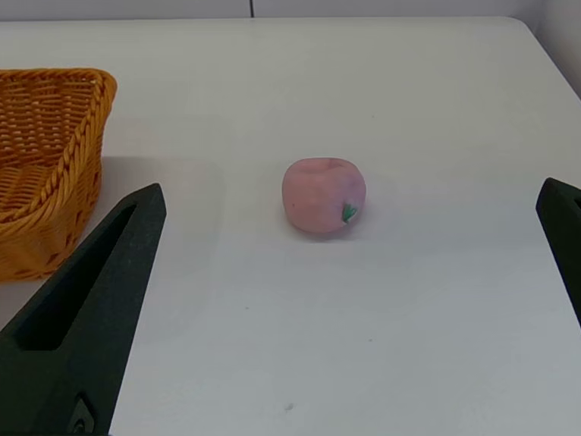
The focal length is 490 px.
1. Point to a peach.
[323, 194]
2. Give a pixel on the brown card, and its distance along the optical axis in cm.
I don't see the brown card anywhere in the frame.
